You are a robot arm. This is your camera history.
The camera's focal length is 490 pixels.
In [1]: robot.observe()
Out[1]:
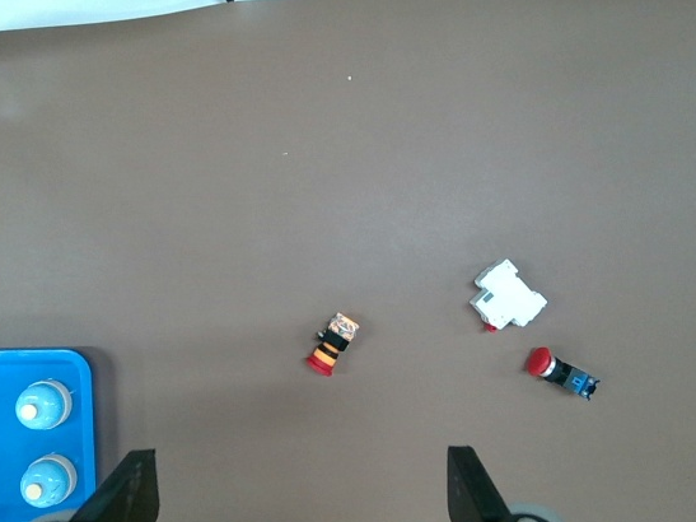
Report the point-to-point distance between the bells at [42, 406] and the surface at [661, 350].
distance from the bells at [42, 406] to the surface at [661, 350] is roughly 31.1 inches
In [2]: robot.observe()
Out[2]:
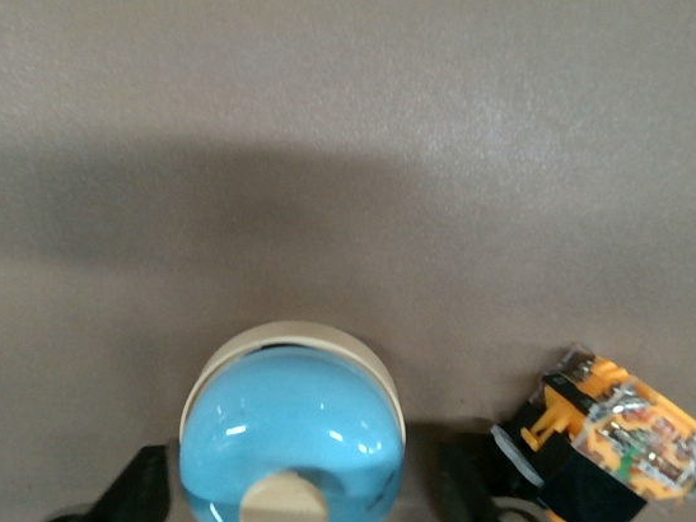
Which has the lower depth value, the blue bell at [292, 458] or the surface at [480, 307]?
Of the blue bell at [292, 458] and the surface at [480, 307], the lower depth value goes to the blue bell at [292, 458].
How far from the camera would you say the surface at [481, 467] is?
The surface at [481, 467] is at a depth of 5.6 inches.
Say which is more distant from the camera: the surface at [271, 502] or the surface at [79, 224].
Of the surface at [271, 502] and the surface at [79, 224], the one with the larger depth is the surface at [79, 224].
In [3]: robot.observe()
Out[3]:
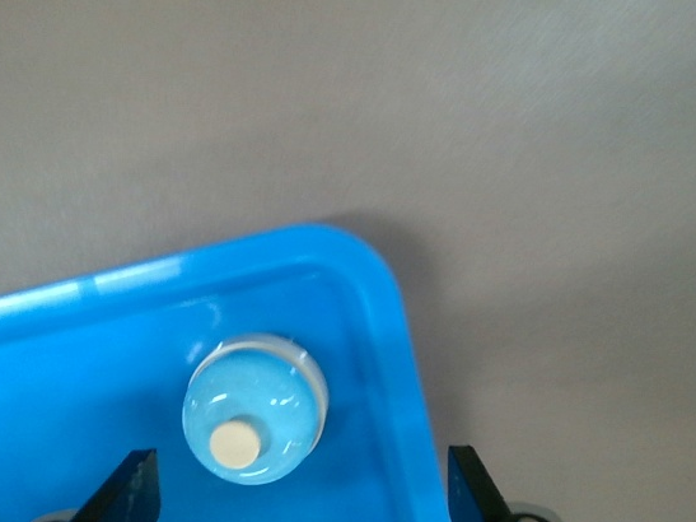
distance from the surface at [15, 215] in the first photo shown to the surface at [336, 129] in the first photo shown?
In the real scene, the surface at [15, 215] in the first photo shown and the surface at [336, 129] in the first photo shown are separated by 17.6 inches, point to point.
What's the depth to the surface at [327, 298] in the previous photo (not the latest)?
Judging by eye, the surface at [327, 298] in the previous photo (not the latest) is 5.5 inches from the camera.
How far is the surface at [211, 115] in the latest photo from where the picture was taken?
The camera sees the surface at [211, 115] in the latest photo at a depth of 8.3 inches.
